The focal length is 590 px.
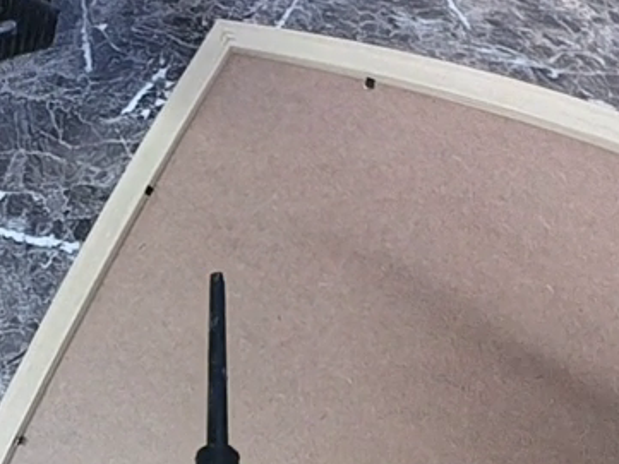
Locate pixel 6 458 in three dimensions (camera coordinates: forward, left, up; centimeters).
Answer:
(23.6, 14.1, -10.7)

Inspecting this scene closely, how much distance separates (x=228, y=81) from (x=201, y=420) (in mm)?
173

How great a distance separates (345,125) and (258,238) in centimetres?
6.9

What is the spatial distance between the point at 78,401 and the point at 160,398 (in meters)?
0.042

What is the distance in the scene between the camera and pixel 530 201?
24.4 cm

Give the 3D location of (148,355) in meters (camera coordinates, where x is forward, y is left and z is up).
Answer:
(0.250, 0.071, -0.055)

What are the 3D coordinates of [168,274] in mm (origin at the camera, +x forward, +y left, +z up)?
(264, 65, -20)

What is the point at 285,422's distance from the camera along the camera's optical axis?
0.226 meters

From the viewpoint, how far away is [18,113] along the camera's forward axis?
0.362 metres

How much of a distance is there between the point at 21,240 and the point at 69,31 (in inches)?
6.65

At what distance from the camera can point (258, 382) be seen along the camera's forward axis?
0.235 metres

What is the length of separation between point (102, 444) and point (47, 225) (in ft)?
0.467

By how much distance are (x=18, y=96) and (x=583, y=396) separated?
0.386 meters

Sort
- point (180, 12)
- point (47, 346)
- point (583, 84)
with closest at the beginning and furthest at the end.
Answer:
point (47, 346)
point (583, 84)
point (180, 12)

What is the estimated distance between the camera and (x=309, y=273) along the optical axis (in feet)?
0.824

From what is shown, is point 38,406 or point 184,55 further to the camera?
point 184,55

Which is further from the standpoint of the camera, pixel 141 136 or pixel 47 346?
pixel 141 136

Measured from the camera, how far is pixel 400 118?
27.3 centimetres

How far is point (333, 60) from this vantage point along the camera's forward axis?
11.63 inches

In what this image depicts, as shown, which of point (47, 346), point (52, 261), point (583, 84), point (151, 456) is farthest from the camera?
point (52, 261)

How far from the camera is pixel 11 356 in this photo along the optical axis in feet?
0.937

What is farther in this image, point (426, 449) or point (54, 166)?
point (54, 166)

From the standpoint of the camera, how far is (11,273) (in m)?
0.309
